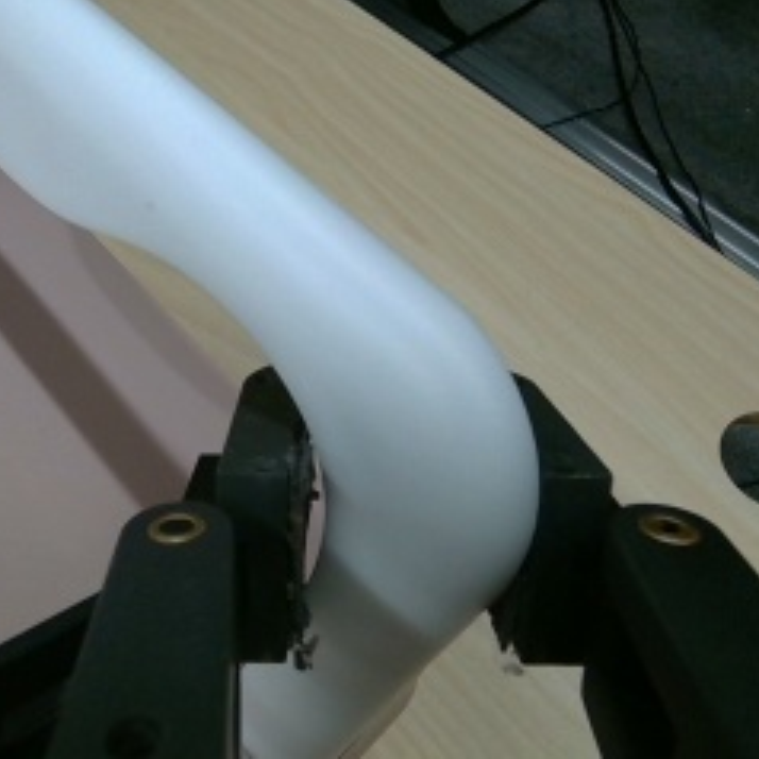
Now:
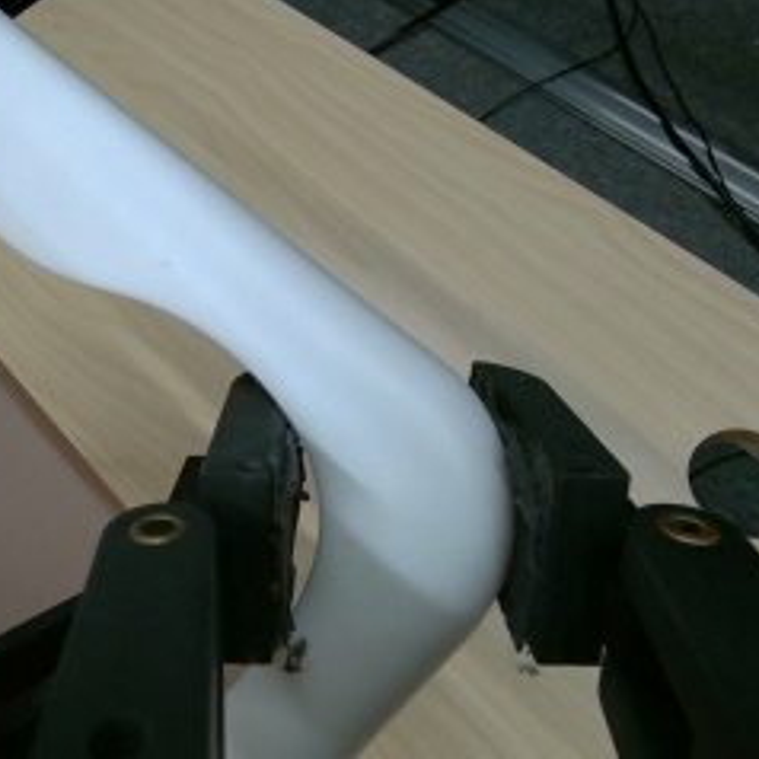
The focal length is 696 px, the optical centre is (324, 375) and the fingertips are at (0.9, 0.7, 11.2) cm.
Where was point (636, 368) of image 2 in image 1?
[674, 352]
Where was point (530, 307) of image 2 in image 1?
[577, 292]
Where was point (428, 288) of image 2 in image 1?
[483, 267]
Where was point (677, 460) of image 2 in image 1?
[711, 437]
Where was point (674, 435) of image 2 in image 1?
[708, 414]
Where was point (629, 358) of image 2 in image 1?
[668, 343]
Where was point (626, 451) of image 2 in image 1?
[663, 429]
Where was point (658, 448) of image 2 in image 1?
[694, 425]
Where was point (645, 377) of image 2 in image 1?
[682, 361]
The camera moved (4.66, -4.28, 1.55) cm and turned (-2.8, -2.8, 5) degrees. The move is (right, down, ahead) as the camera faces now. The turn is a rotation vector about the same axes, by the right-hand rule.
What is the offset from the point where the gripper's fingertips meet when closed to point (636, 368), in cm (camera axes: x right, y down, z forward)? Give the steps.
In image 1: (674, 352)
Lens distortion: small
With the camera's turn undone = (674, 352) rotated by (2.8, 2.8, -5) degrees = (714, 284)
Parallax in y = 284 - 368 = -84 px
Pixels from centre = 284 - 375 = -91 px
Depth = (focal length · move down - pixels from centre · move ahead) / parallax = (696 · (-4.28) - (-91) · 1.55) / (-84) = (-2978.88 - (-141.05)) / (-84) = -2837.83 / (-84) = 33.8 cm
Right of the camera = (x - centre x) · depth / focal length = (636 - 324) · 33.8 / 696 = 15.2 cm
Down from the camera = (y - centre y) · depth / focal length = (368 - 375) · 33.8 / 696 = -0.3 cm
Offset = (right, down, depth) - fingertips = (15.2, -0.3, 33.8) - (0.9, 0.7, 11.2) = (14.3, -1.0, 22.6) cm
Between the fingers? no
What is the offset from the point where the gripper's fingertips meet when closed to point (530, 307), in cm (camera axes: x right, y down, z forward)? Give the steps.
In image 1: (577, 292)
Lens distortion: small
With the camera's turn undone = (577, 292) rotated by (2.8, 2.8, -5) degrees = (608, 231)
Parallax in x = 608 - 530 = 78 px
Pixels from centre = 608 - 324 = 284 px
Depth = (focal length · move right - pixels from centre · move ahead) / parallax = (696 · 4.66 - 284 · 1.55) / 78 = (3243.36 - 440.2) / 78 = 2803.16 / 78 = 35.9 cm
Right of the camera = (x - centre x) · depth / focal length = (530 - 324) · 35.9 / 696 = 10.6 cm
Down from the camera = (y - centre y) · depth / focal length = (307 - 375) · 35.9 / 696 = -3.5 cm
Offset = (right, down, depth) - fingertips = (10.6, -3.5, 35.9) - (0.9, 0.7, 11.2) = (9.7, -4.2, 24.7) cm
Between the fingers? no
